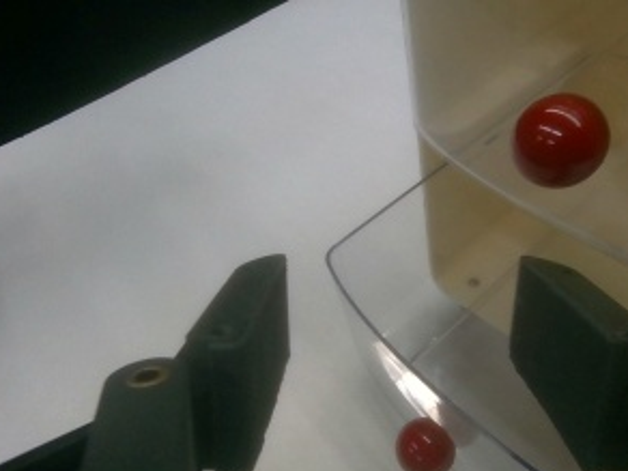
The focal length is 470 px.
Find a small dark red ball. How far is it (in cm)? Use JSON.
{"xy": [560, 143], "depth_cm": 8.4}
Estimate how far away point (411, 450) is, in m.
0.134
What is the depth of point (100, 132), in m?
0.404
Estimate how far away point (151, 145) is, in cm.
37.7
